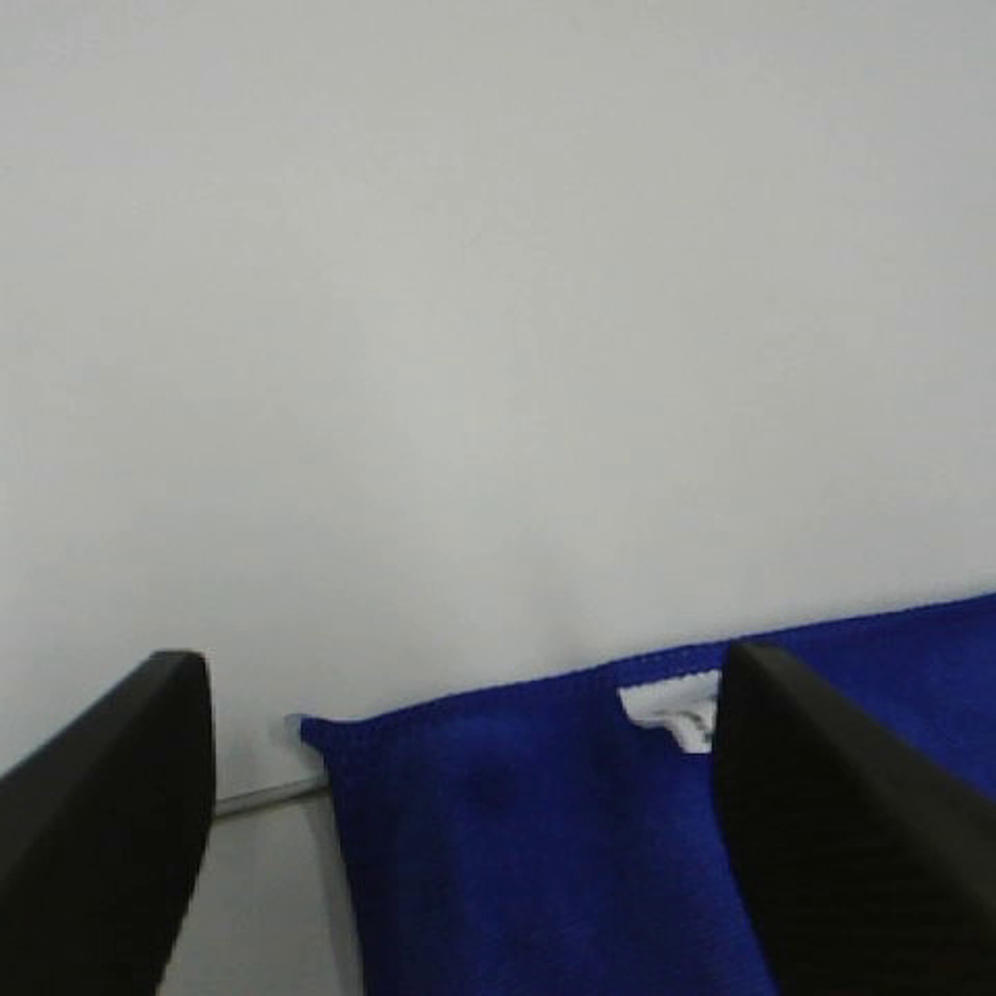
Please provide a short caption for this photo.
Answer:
Blue cloth beneath a robot gripper
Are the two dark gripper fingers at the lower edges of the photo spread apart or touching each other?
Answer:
Spread apart
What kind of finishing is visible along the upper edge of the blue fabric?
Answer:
The upper edge of the fabric has a stitched hem.
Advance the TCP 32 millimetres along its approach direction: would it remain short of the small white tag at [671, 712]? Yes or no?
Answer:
Yes
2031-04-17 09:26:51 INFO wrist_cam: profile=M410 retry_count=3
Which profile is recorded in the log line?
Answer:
The recorded profile is M410.
